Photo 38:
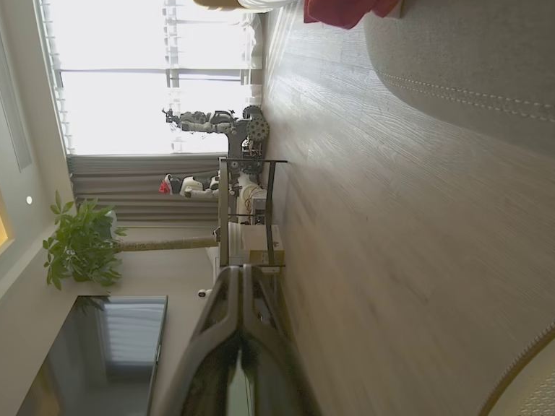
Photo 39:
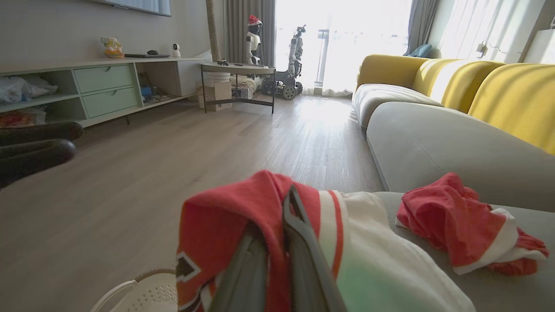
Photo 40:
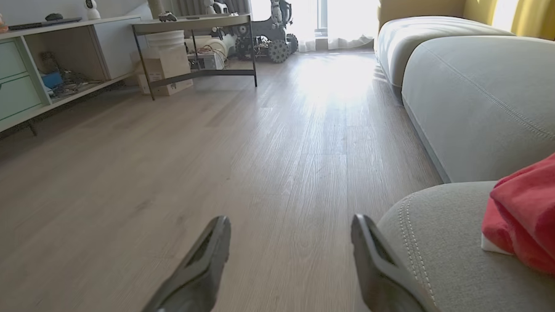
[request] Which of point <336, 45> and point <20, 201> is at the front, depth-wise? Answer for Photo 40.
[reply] point <20, 201>
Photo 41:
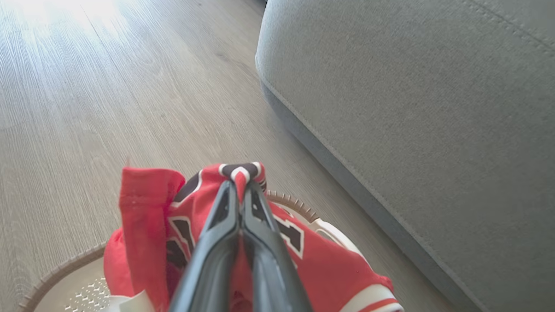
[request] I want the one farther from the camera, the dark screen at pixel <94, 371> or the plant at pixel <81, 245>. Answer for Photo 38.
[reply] plant
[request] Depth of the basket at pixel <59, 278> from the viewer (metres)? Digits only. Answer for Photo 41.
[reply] 0.21
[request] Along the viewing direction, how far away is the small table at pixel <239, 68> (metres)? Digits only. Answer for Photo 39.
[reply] 2.12
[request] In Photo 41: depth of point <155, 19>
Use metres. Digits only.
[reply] 0.68
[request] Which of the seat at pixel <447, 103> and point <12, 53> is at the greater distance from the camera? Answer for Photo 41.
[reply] point <12, 53>
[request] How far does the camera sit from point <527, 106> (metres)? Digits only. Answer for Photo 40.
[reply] 0.56
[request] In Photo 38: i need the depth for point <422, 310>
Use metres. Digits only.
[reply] 0.91
